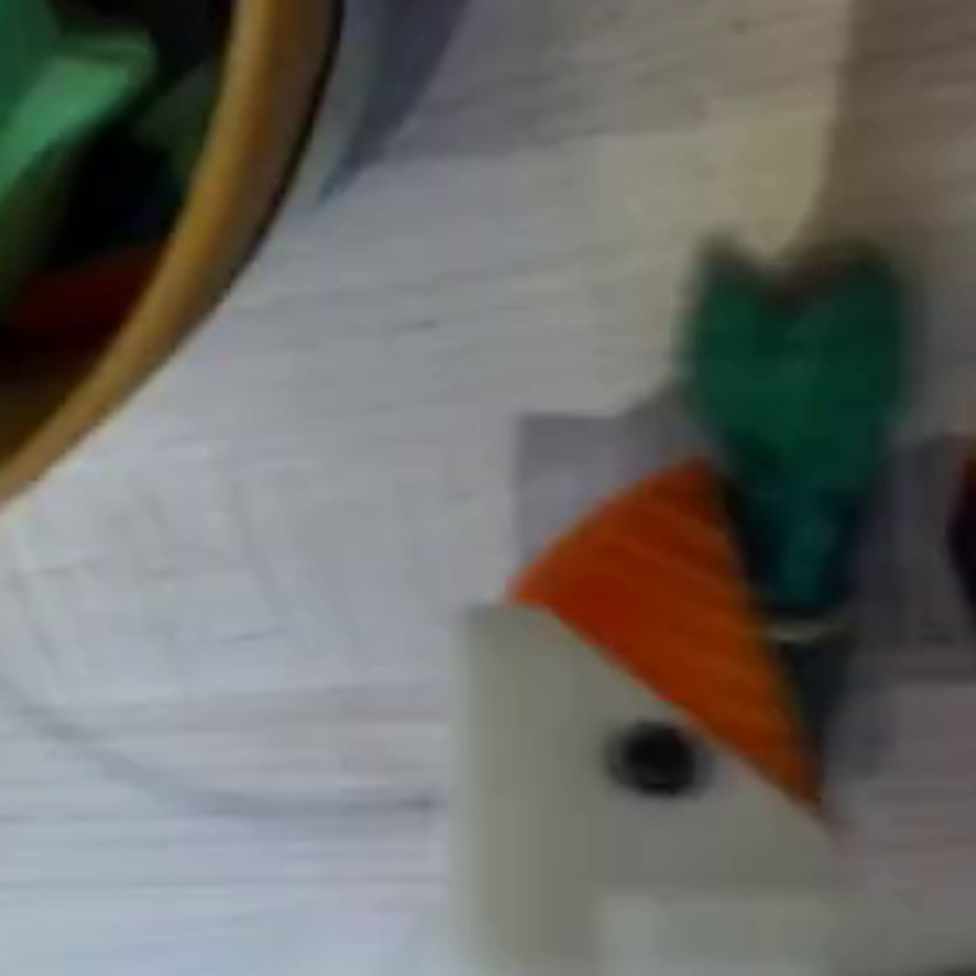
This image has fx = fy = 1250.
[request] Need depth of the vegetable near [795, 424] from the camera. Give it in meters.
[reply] I'd say 0.191 meters.
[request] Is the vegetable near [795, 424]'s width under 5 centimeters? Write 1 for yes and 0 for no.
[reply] 1
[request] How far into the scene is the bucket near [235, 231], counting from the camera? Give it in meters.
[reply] About 0.108 meters from the camera.
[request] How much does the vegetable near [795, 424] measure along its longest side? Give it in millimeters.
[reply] Looks like 57 millimeters.
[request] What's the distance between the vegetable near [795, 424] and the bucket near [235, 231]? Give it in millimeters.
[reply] The distance is about 107 millimeters.
